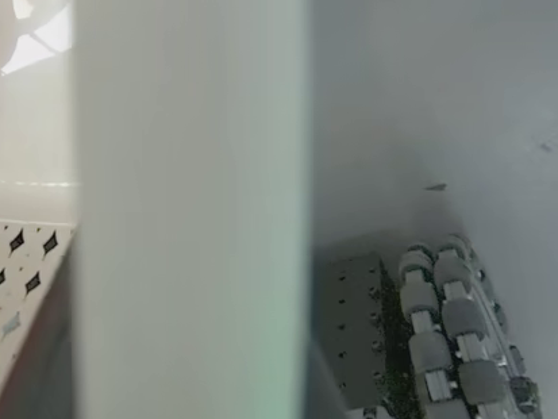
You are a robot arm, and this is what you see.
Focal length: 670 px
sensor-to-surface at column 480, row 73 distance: 0.212 metres
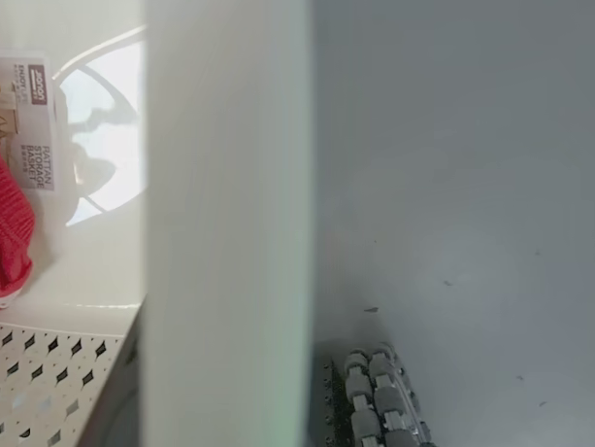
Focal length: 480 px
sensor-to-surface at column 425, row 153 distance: 0.212 metres
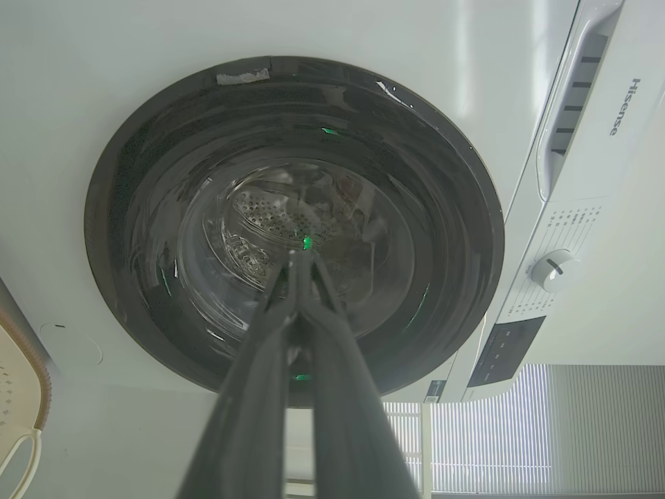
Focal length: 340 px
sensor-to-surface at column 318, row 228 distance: 0.494 metres
